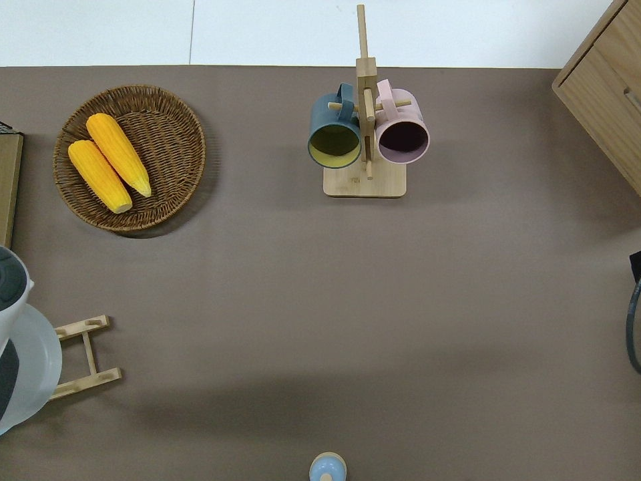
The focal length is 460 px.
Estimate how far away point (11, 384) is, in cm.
38.0
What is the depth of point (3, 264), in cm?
36.7
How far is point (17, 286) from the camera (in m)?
0.367
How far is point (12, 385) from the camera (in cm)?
38.0
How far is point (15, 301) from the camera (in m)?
0.362
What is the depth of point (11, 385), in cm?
38.0
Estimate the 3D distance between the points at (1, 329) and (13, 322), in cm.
1.6
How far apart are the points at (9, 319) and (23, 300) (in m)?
0.022
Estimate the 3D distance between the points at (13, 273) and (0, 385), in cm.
8.9
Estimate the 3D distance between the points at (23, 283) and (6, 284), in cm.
1.3
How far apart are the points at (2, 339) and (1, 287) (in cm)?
4.5
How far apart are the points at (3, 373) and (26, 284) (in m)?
0.073
